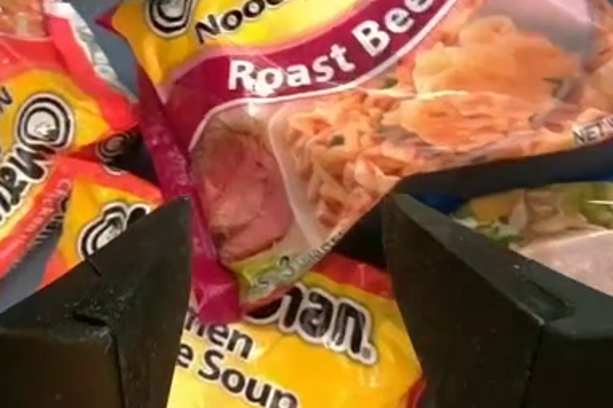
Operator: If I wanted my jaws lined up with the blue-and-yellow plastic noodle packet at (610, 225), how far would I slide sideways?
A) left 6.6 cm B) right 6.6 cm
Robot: B
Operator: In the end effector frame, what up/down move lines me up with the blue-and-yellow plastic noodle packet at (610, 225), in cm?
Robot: Down 0.2 cm.
